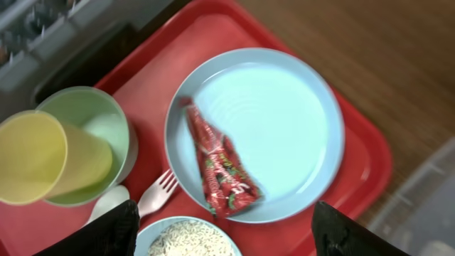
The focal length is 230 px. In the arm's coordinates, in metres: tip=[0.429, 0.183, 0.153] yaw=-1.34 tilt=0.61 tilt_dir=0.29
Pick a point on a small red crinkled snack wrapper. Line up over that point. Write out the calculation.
Small red crinkled snack wrapper: at (231, 192)
Spot straight below the gripper: (232, 187)
Error right in the image: about 0.000 m
Error up in the image: about -0.005 m
Image right, in the arm's axes = (cos(yaw), sin(yaw)) = (cos(-1.34), sin(-1.34)) = (0.229, -0.973)
Image up, in the arm's axes = (-sin(yaw), cos(yaw)) = (0.973, 0.229)
Move = error right * image right + error up * image up = 0.000 * (0.229, -0.973) + (-0.005) * (0.973, 0.229) = (-0.005, -0.001) m
Goal = tip + move = (0.429, 0.183) + (-0.005, -0.001) = (0.424, 0.182) m
Length of the move = sqrt((-0.005)^2 + (-0.001)^2) = 0.005 m
Lined up before moving (within 0.02 m)? 0.005 < 0.02, so yes
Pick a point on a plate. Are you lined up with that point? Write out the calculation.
Plate: at (263, 96)
Spot straight below the gripper: (232, 187)
Error right in the image: about 0.036 m
Error up in the image: about 0.100 m
Image right, in the arm's axes = (cos(yaw), sin(yaw)) = (cos(-1.34), sin(-1.34)) = (0.229, -0.973)
Image up, in the arm's axes = (-sin(yaw), cos(yaw)) = (0.973, 0.229)
Move = error right * image right + error up * image up = 0.036 * (0.229, -0.973) + 0.100 * (0.973, 0.229) = (0.106, -0.012) m
Goal = tip + move = (0.429, 0.183) + (0.106, -0.012) = (0.535, 0.171) m
Length of the move = sqrt(0.106^2 + (-0.012)^2) = 0.107 m
Lined up (within 0.02 m)? 0.107 >= 0.02, so no
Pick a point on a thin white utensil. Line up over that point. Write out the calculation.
Thin white utensil: at (157, 194)
Spot straight below the gripper: (232, 187)
Error right in the image: about -0.081 m
Error up in the image: about -0.010 m
Image right, in the arm's axes = (cos(yaw), sin(yaw)) = (cos(-1.34), sin(-1.34)) = (0.229, -0.973)
Image up, in the arm's axes = (-sin(yaw), cos(yaw)) = (0.973, 0.229)
Move = error right * image right + error up * image up = -0.081 * (0.229, -0.973) + (-0.010) * (0.973, 0.229) = (-0.028, 0.077) m
Goal = tip + move = (0.429, 0.183) + (-0.028, 0.077) = (0.401, 0.260) m
Length of the move = sqrt((-0.028)^2 + 0.077^2) = 0.082 m
Lined up before moving (within 0.02 m)? 0.082 >= 0.02, so no
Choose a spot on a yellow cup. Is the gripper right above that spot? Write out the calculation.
Yellow cup: at (55, 159)
Spot straight below the gripper: (232, 187)
Error right in the image: about -0.181 m
Error up in the image: about 0.026 m
Image right, in the arm's axes = (cos(yaw), sin(yaw)) = (cos(-1.34), sin(-1.34)) = (0.229, -0.973)
Image up, in the arm's axes = (-sin(yaw), cos(yaw)) = (0.973, 0.229)
Move = error right * image right + error up * image up = -0.181 * (0.229, -0.973) + 0.026 * (0.973, 0.229) = (-0.016, 0.182) m
Goal = tip + move = (0.429, 0.183) + (-0.016, 0.182) = (0.413, 0.365) m
Length of the move = sqrt((-0.016)^2 + 0.182^2) = 0.183 m
Lined up (within 0.02 m)? 0.183 >= 0.02, so no
